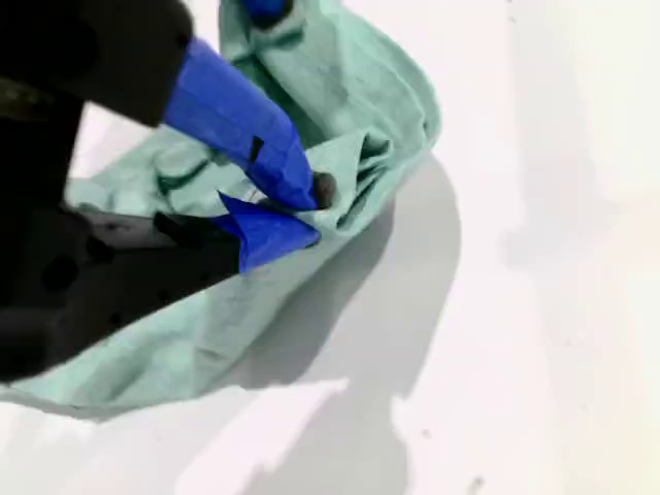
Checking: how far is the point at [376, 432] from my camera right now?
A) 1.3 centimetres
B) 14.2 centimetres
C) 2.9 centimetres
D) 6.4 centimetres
B

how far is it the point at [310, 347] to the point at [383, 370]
2.9 centimetres.

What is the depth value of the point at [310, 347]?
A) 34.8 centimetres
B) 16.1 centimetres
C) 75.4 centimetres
B

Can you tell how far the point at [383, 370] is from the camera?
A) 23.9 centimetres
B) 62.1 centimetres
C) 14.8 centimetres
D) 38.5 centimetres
C

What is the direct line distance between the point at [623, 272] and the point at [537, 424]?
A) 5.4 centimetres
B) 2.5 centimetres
A

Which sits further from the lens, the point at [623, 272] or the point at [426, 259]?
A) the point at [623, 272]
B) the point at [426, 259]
B

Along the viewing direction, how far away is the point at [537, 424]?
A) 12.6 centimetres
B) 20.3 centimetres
A

